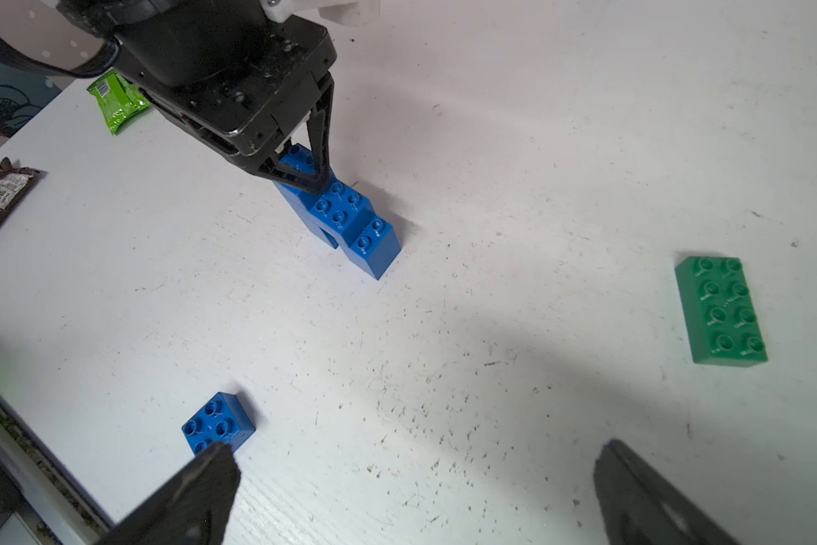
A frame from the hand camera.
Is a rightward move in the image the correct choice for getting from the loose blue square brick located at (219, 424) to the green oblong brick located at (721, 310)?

yes

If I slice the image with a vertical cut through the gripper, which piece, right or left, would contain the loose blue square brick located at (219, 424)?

left

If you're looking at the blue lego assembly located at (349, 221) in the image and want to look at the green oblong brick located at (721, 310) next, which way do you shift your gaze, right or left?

right

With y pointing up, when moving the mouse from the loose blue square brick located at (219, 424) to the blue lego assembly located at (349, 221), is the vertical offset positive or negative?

positive

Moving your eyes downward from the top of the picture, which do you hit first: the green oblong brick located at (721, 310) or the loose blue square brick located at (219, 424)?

the green oblong brick

